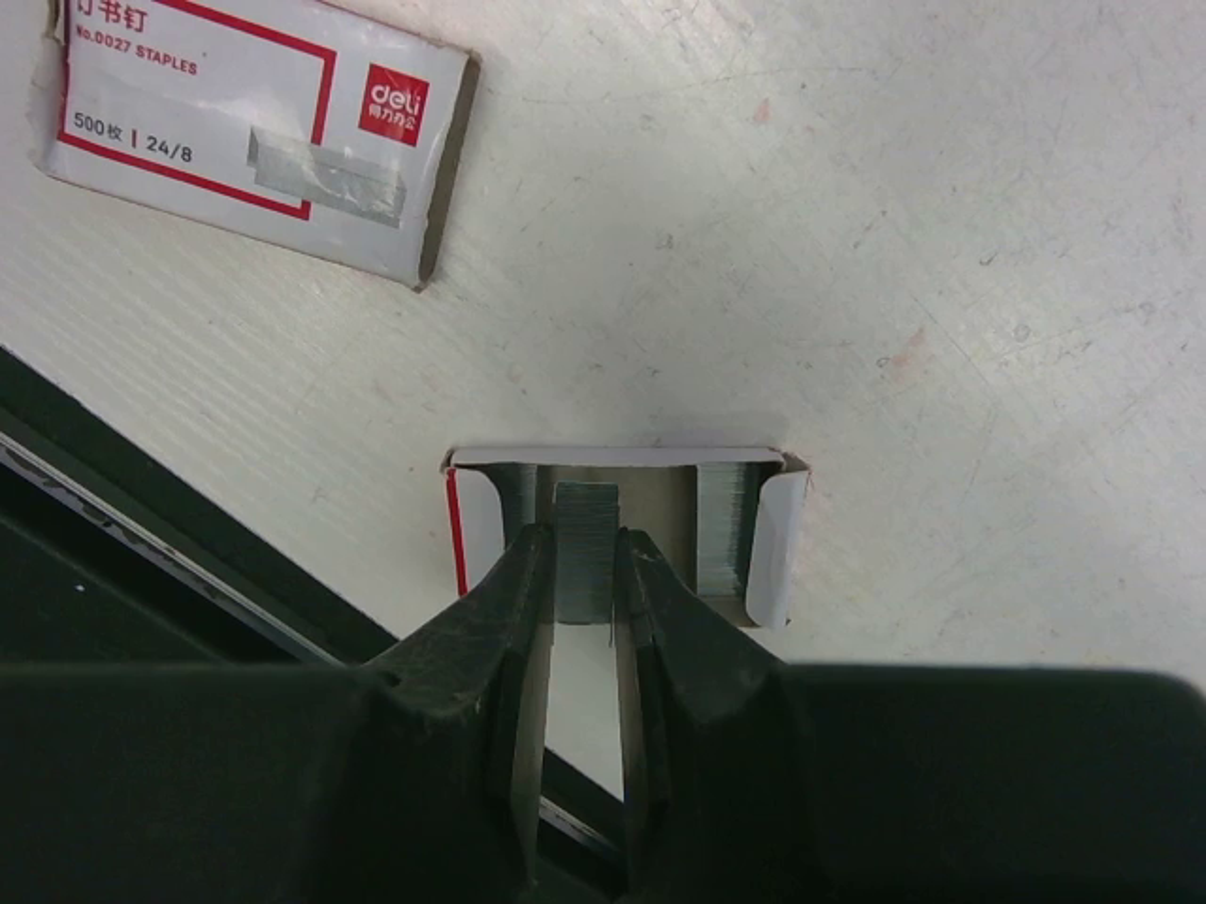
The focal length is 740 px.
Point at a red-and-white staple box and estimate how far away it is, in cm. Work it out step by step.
Pixel: (255, 123)
Edge pixels: (65, 53), (454, 171)
Size in pixels = √((454 − 65)² + (171 − 53)²) = 407 px
Physical size ≈ 6.2 cm
Depth = focal length × physical size / size in pixels = 740 × 6.2 / 407 = 11.3 cm
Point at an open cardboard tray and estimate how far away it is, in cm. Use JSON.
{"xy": [762, 547], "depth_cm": 15.5}
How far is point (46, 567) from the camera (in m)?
0.169
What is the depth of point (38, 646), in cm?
17.6
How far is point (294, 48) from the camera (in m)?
0.113
